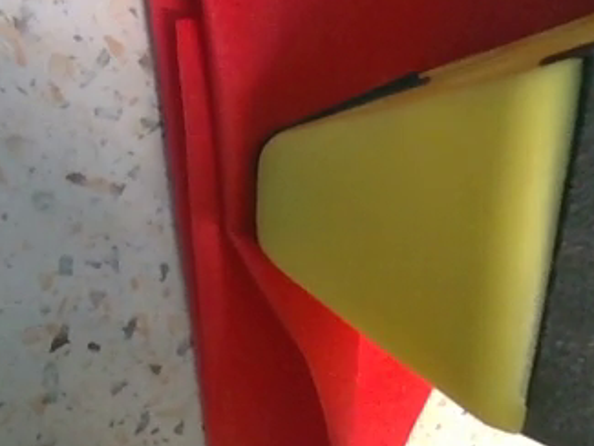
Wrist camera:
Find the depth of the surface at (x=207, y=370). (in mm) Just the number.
93
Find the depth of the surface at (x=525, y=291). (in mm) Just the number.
66
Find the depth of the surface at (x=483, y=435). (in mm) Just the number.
129
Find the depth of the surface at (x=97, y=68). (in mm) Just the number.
83
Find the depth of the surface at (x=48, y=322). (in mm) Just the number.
83
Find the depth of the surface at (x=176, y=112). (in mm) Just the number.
88
